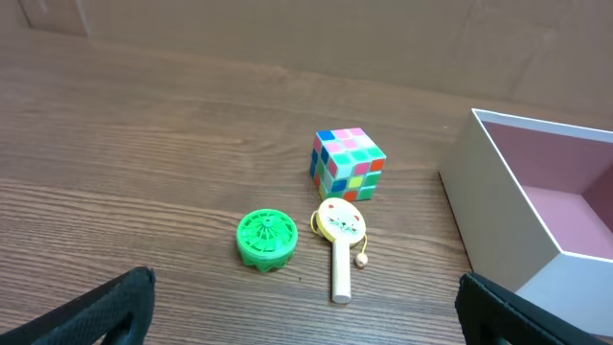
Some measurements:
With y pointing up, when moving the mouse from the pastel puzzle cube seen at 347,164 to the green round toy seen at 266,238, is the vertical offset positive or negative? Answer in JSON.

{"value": "negative"}

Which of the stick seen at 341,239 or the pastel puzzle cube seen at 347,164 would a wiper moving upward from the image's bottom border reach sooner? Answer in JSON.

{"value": "the stick"}

